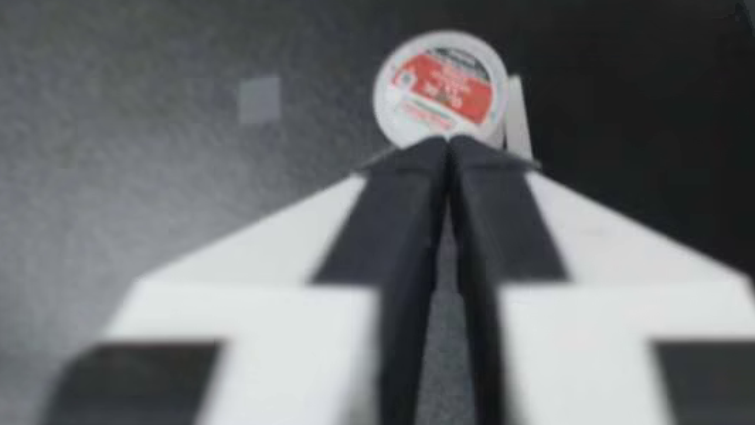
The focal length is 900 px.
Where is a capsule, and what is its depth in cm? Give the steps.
Pixel: (441, 87)
Edges: (374, 87), (507, 89)
Apparent size = √((507 - 374)² + (89 - 87)²) = 133 px
Real size ≈ 4.9 cm
Depth = focal length · real size / apparent size = 900 · 4.9 / 133 = 33.2 cm
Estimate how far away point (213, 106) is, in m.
0.389
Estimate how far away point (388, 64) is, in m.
0.338
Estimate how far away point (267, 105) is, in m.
0.384
